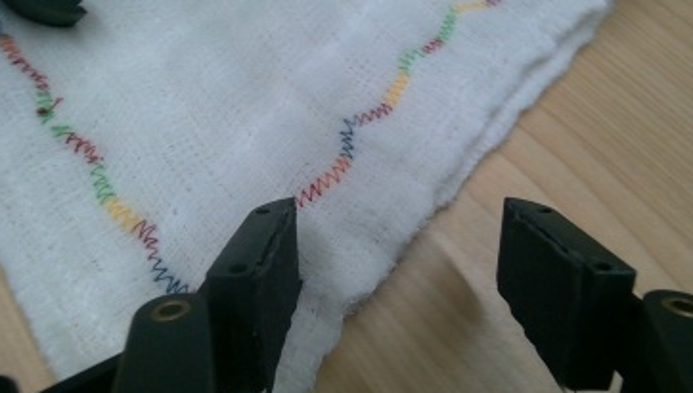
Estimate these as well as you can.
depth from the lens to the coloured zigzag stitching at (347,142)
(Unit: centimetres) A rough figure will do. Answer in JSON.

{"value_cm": 11}

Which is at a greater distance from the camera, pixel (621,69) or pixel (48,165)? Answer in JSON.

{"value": "pixel (621,69)"}

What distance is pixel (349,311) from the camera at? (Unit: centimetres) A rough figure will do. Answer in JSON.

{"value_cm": 10}

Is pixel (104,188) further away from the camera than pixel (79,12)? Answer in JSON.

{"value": false}

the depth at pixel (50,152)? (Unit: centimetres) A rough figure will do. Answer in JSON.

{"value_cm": 10}

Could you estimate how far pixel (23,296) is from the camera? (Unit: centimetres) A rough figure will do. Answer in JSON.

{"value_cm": 10}

